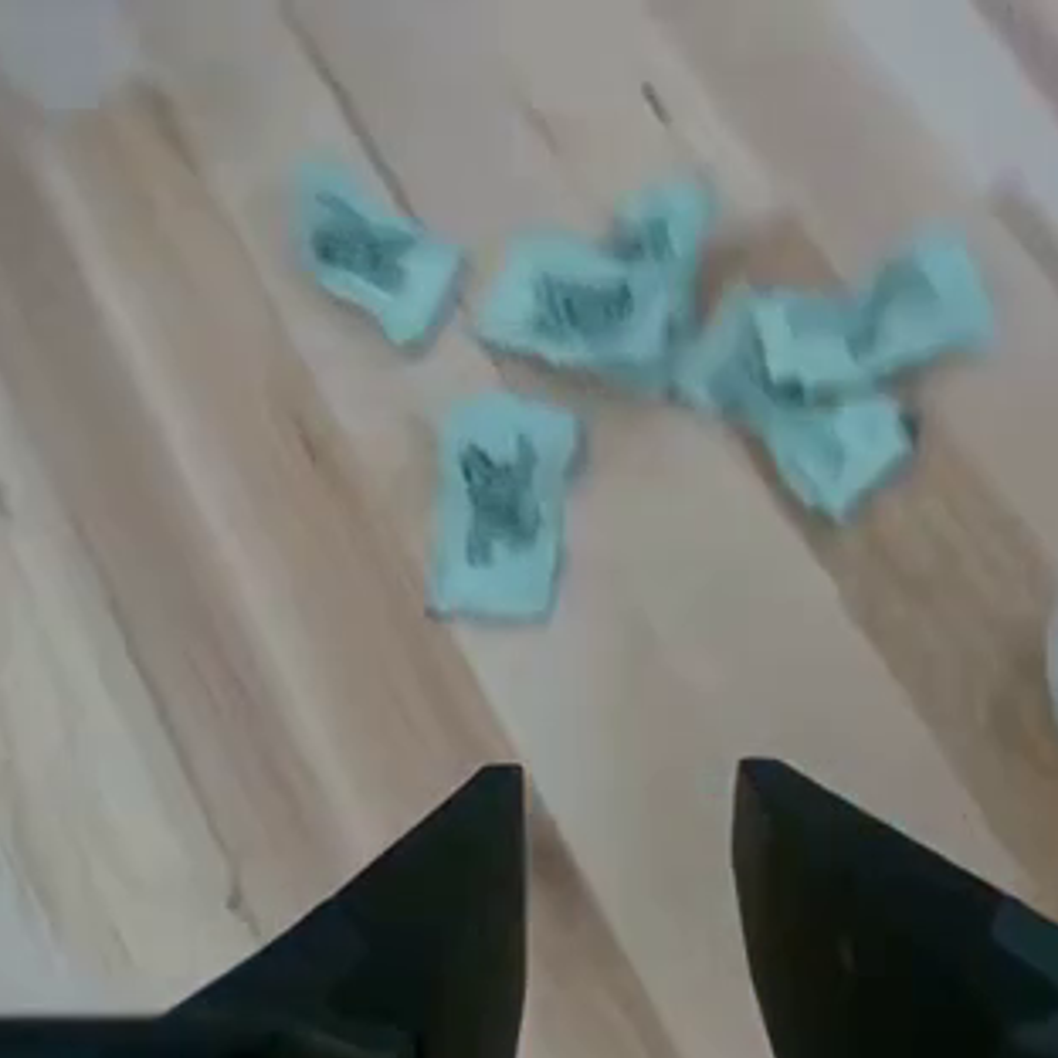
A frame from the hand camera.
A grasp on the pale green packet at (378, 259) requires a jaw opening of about 2.9 cm.
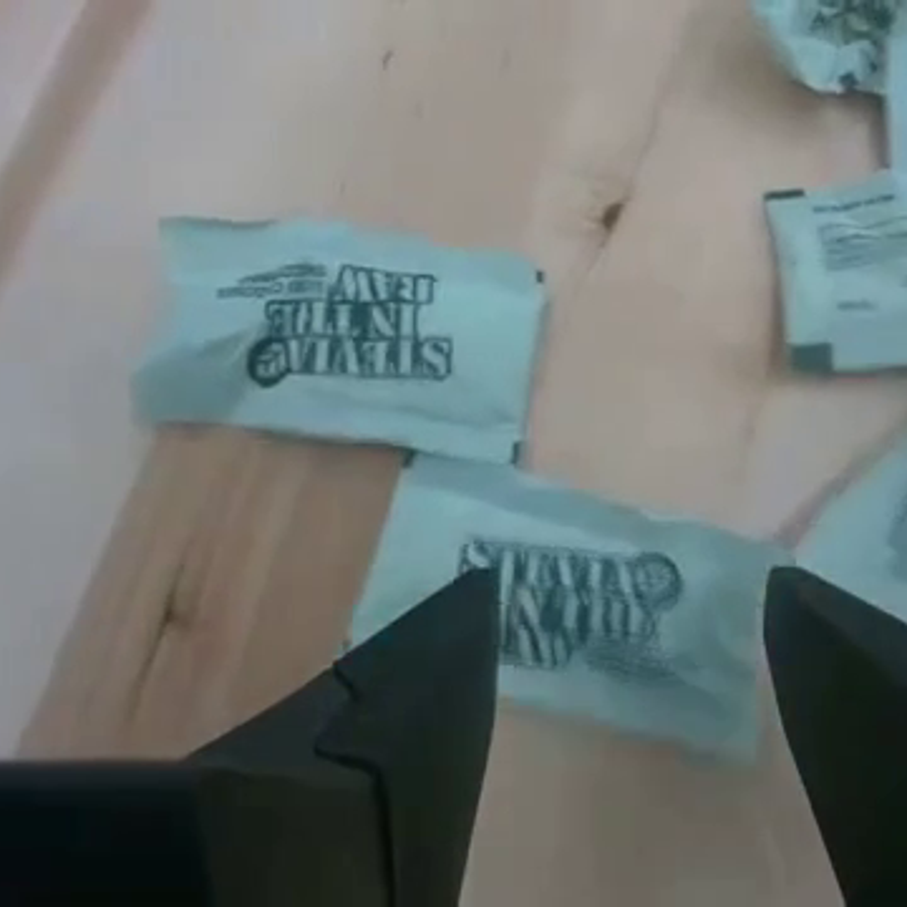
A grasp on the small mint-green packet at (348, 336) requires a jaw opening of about 3.4 cm.
